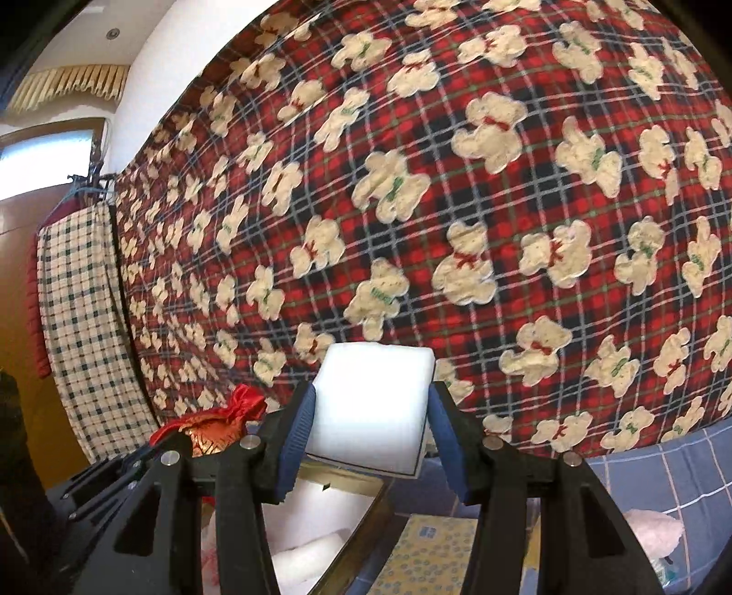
Q1. What depth does the camera see the pouch near (215, 424) at, in millimeters? Return JSON.
A1. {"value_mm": 181}

Q2. What depth does the camera see the patterned tissue pack near (421, 554) at, in millimeters? Return JSON.
A2. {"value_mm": 154}

Q3. What depth does the camera see the white sponge block near (373, 408) at, in millimeters? Return JSON.
A3. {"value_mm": 115}

Q4. What depth does the camera see pixel (360, 348) at, in millimeters? Return JSON.
A4. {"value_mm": 133}

